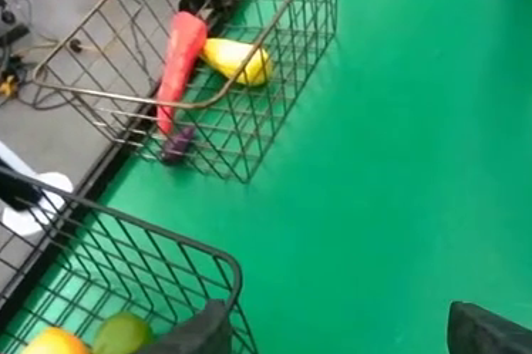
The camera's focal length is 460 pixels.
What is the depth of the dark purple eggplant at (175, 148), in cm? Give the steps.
True size ≈ 4.3 cm
Edge pixels: (169, 164), (183, 128)
Size in pixels = √((183 − 169)² + (164 − 128)²) = 39 px
Depth = focal length × true size ÷ size in pixels = 460 × 4.3 ÷ 39 = 50.7 cm
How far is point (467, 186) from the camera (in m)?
0.39
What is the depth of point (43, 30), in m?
2.55
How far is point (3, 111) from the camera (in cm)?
221.9
